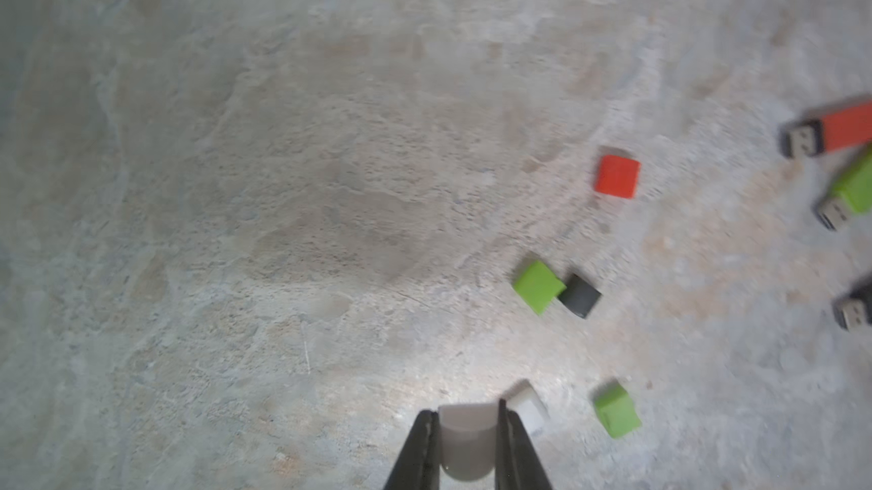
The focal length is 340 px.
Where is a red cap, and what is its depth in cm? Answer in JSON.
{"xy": [618, 174], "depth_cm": 15.3}
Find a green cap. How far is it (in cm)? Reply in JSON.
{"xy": [536, 285], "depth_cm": 15.3}
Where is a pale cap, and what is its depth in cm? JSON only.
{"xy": [467, 443], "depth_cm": 8.0}
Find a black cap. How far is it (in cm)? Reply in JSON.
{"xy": [579, 295], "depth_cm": 15.6}
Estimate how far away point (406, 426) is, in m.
0.160
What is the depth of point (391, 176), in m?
0.146
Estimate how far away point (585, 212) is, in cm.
15.8
